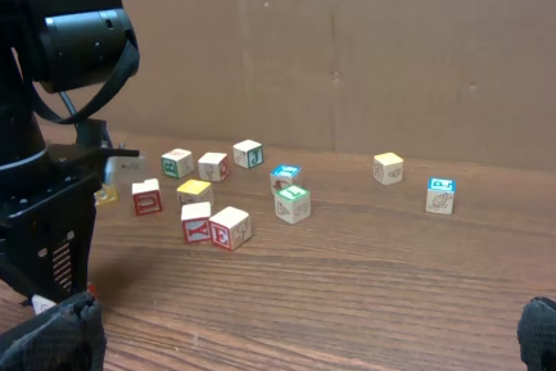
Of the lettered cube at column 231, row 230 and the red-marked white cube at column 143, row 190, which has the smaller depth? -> the lettered cube
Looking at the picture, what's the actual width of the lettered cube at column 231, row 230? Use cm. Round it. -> ~5 cm
